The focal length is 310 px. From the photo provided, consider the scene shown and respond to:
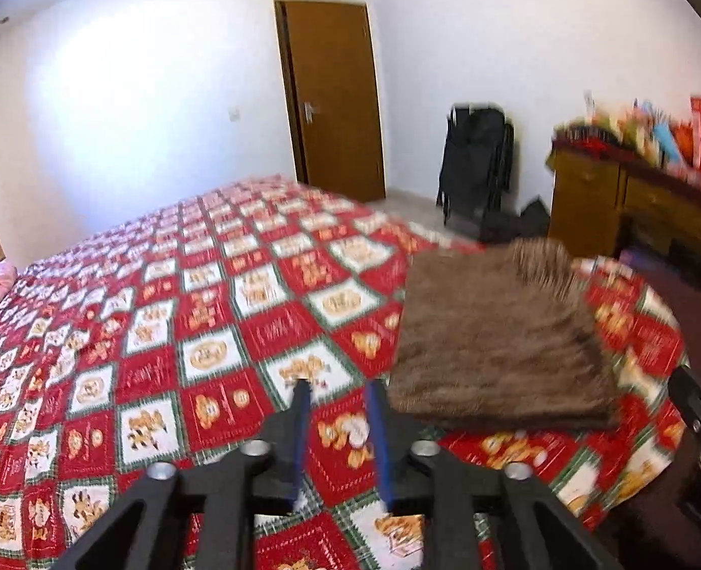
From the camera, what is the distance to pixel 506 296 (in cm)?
30.6

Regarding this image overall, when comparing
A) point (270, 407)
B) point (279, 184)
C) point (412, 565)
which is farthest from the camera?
point (279, 184)

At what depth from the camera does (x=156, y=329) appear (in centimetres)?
43.3

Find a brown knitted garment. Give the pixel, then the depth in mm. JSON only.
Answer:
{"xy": [500, 344], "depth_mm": 259}

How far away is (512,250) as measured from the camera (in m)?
0.371

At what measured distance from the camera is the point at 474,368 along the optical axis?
25.2cm

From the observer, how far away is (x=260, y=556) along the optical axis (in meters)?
0.171

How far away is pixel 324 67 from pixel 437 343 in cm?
269.4

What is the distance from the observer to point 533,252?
343 mm

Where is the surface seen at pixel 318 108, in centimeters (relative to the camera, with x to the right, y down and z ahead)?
(-24.5, -148.7, 232.4)

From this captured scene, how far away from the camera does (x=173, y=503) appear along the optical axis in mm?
52

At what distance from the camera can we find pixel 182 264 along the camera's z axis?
64.5 cm

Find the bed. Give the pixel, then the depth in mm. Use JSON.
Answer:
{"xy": [212, 324], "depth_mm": 437}

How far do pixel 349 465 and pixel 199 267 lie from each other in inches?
21.42

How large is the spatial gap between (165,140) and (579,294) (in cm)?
249.6

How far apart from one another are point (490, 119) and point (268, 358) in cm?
200.1

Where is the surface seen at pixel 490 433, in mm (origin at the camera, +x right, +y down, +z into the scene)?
(121, 123, 226)

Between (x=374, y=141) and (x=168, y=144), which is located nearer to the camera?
(x=168, y=144)

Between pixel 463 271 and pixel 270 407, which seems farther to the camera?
pixel 463 271
